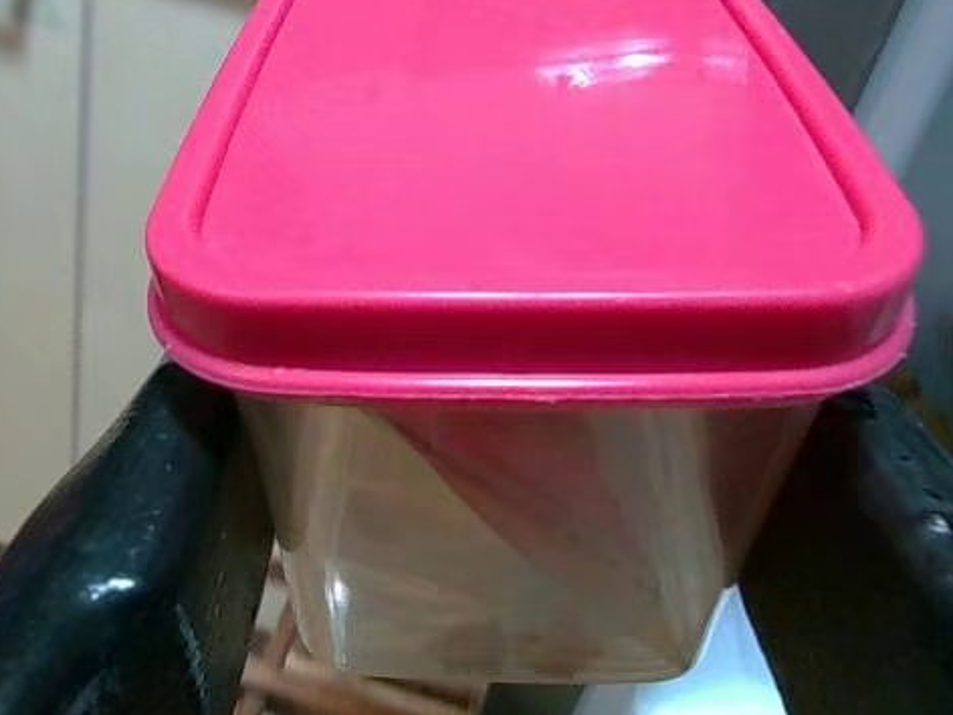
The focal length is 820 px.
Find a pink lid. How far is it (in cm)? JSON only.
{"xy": [493, 160], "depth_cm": 7.6}
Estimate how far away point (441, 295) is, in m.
0.060
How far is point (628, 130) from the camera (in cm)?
7.9
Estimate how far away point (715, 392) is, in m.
0.061
